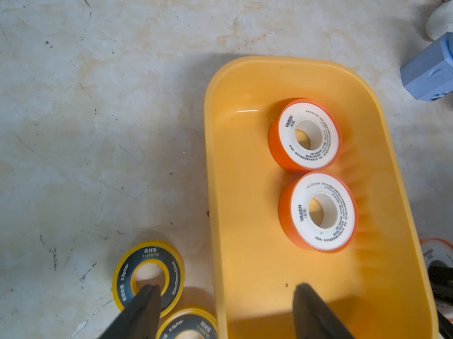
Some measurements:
Along the direction of approach, how far does the yellow-orange storage box @ (232,159) lie ahead of the tips? I need it in metres.
Answer: 0.144 m
Does the direction the gripper faces take it within 0.02 m of the yellow-orange storage box @ (232,159)?
Answer: yes
